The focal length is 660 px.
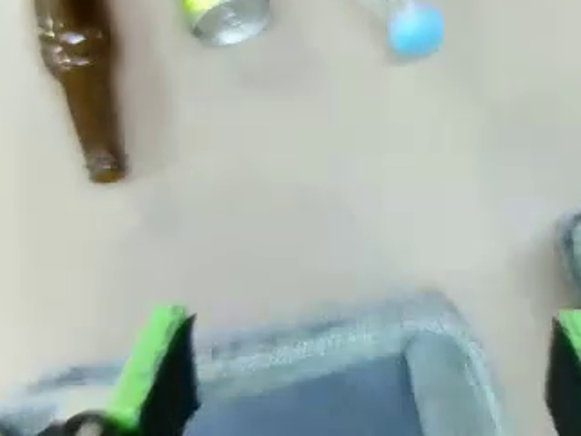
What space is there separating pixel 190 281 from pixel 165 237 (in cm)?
3.3

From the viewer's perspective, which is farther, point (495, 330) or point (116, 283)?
point (116, 283)

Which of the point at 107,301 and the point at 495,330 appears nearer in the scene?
the point at 495,330

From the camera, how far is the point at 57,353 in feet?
1.395

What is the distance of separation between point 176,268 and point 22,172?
0.138 meters

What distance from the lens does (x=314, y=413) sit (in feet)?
1.261

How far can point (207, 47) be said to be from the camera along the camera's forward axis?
1.406 feet

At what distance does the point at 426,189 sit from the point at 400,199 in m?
0.017

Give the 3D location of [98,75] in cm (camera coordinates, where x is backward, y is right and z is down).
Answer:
(-40.5, -12.5, -9.1)

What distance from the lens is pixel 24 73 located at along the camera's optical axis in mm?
453

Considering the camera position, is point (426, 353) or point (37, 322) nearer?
point (426, 353)

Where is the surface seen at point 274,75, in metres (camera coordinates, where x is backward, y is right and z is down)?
(-0.417, -0.011, -0.092)

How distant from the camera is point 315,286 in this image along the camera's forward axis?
15.73 inches

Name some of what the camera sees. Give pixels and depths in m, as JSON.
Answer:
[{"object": "BOTTLE basket", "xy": [437, 326], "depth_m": 0.277}]

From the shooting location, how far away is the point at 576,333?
123 millimetres

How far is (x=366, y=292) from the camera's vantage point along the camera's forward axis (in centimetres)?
39.3

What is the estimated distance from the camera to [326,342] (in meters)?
0.285

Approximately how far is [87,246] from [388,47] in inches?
9.37
